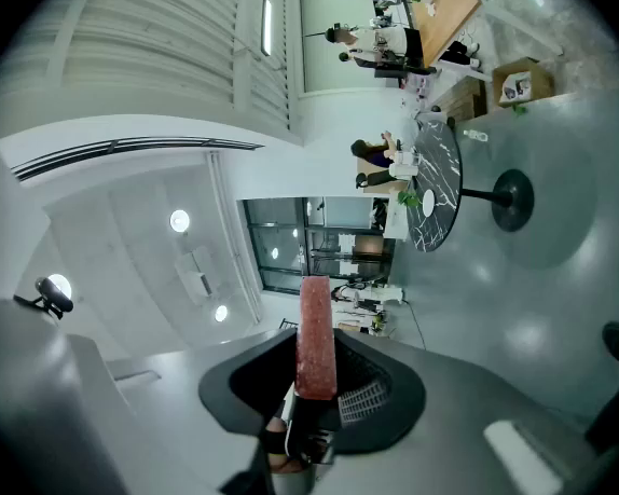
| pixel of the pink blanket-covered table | Pink blanket-covered table not found |
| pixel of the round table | (442,173) |
